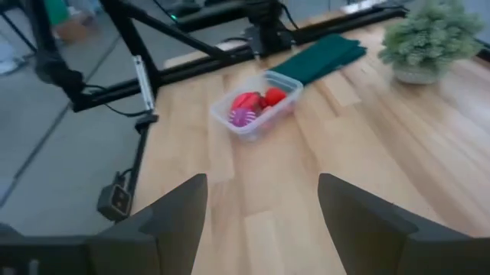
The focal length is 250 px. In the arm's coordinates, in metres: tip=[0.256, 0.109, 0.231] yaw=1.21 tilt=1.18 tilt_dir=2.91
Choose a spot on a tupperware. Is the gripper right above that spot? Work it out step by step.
Tupperware: at (257, 105)
Where the gripper would land: below the image
Error right in the image ≈ -0.045 m
Error up in the image ≈ 0.350 m
Image right, in the arm's axes = (cos(yaw), sin(yaw)) = (cos(1.21), sin(1.21)) = (0.353, 0.936)
Image up, in the arm's axes = (-sin(yaw), cos(yaw)) = (-0.936, 0.353)
Move = error right × image right + error up × image up = -0.045 × (0.353, 0.936) + 0.350 × (-0.936, 0.353) = (-0.343, 0.081) m
Goal = tip + move = (0.256, 0.109) + (-0.343, 0.081) = (-0.087, 0.190) m
Distance to move = √((-0.343)² + 0.081²) = 0.352 m
Lined up (within 0.02 m)? 0.352 ≥ 0.02, so no
